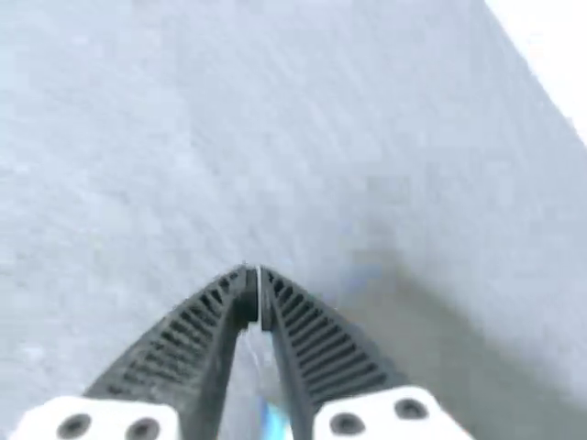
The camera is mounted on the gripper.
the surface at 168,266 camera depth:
33.0 cm
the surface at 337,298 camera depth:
33.2 cm
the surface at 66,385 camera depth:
29.2 cm
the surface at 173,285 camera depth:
32.4 cm
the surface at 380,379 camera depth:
8.4 cm
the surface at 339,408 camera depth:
7.4 cm
